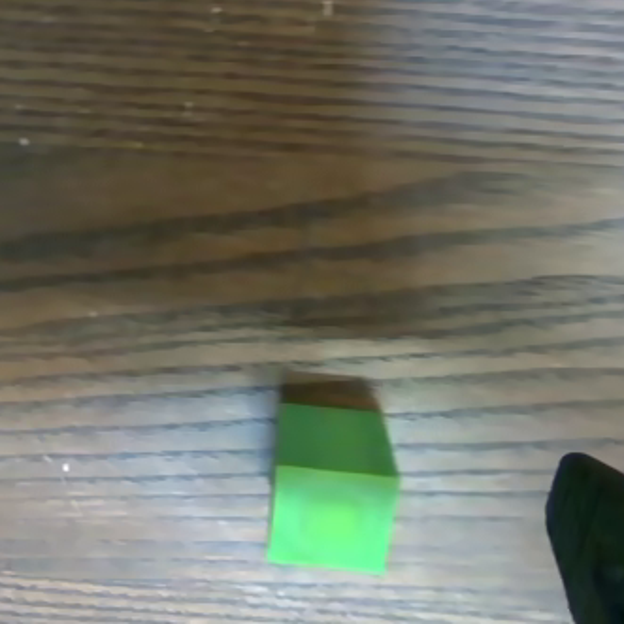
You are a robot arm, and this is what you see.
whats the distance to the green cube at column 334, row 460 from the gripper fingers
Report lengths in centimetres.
Around 3.7 cm, I'd say.
